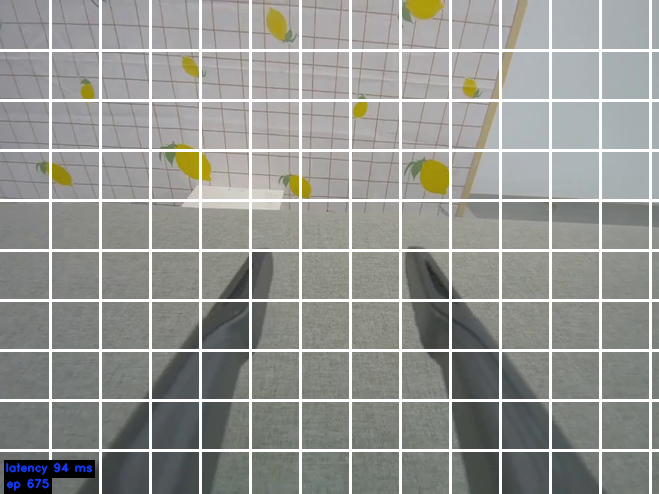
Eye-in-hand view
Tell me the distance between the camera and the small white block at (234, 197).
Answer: 82.3cm
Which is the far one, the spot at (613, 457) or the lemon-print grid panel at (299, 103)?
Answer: The lemon-print grid panel at (299, 103)
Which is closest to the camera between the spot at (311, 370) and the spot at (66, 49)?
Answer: The spot at (311, 370)
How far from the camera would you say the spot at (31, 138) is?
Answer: 77.4cm
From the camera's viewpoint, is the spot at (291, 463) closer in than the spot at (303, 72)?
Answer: Yes
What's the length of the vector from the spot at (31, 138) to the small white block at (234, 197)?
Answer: 50.9cm
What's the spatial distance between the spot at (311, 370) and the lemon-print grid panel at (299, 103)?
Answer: 68.6cm
